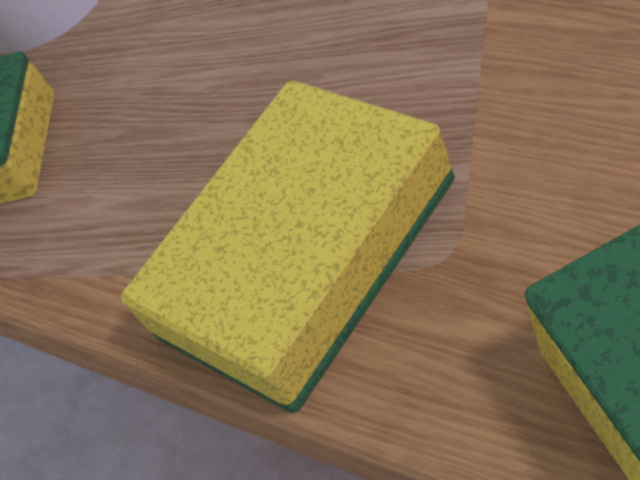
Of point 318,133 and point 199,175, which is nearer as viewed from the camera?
point 318,133

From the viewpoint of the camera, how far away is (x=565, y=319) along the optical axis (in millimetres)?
273

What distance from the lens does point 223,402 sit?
341mm

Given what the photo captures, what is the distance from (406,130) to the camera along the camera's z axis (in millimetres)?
342

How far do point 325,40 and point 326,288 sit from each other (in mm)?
155

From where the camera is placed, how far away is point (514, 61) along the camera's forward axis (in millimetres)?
387

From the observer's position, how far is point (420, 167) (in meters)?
0.337

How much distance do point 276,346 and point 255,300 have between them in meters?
0.021

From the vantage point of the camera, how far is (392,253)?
34.1 cm

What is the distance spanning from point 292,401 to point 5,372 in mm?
1078

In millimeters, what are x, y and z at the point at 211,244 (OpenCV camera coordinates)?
(-39, 2, 340)

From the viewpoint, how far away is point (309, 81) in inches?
16.43

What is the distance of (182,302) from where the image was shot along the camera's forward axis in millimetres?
330

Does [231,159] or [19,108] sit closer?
[231,159]

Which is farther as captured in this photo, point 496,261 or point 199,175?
point 199,175

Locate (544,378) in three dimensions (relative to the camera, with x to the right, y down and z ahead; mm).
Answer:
(72, 45, 307)

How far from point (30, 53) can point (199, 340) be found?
0.244 meters
